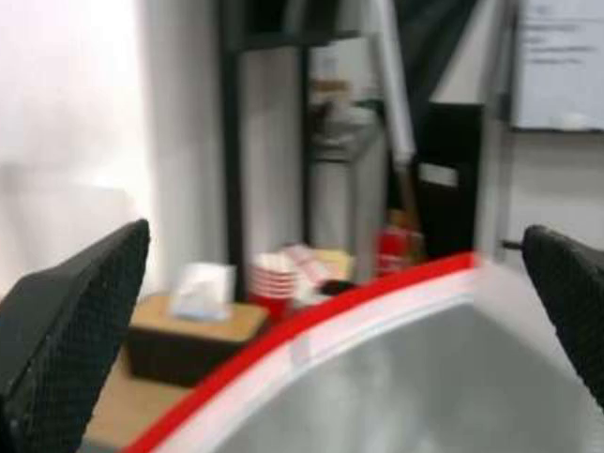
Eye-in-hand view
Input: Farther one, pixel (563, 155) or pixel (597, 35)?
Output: pixel (563, 155)
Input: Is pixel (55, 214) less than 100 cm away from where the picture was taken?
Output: Yep
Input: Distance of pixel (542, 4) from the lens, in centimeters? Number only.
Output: 201
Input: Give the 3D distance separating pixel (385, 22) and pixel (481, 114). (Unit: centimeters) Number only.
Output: 151
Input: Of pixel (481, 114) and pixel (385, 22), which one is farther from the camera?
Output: pixel (481, 114)
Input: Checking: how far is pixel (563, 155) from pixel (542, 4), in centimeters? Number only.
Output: 67
